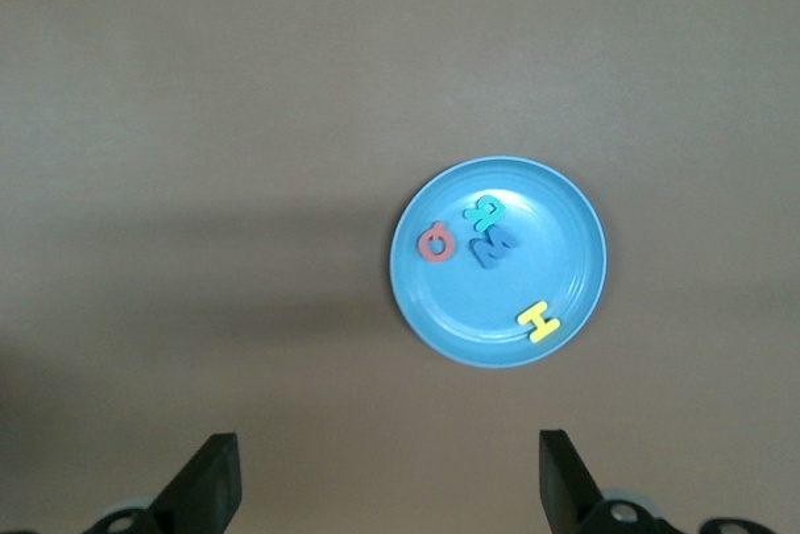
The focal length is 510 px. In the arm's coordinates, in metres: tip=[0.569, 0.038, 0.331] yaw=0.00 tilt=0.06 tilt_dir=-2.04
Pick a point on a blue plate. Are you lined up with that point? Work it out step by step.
Blue plate: at (498, 251)
Spot straight below the gripper: (418, 258)
Offset right in the picture ≈ 0.074 m
Offset up in the picture ≈ 0.007 m
Picture right, in the arm's axes = (cos(yaw), sin(yaw)) = (cos(0.00), sin(0.00)) = (1.000, 0.000)
Picture up, in the arm's axes = (-sin(yaw), cos(yaw)) = (0.000, 1.000)
Move = offset right × picture right + offset up × picture up = 0.074 × (1.000, 0.000) + 0.007 × (0.000, 1.000) = (0.074, 0.007) m
New position = tip + move = (0.569, 0.038) + (0.074, 0.007) = (0.643, 0.045) m
Length of the move = √(0.074² + 0.007²) = 0.074 m
Lined up (within 0.02 m)? 0.074 ≥ 0.02, so no
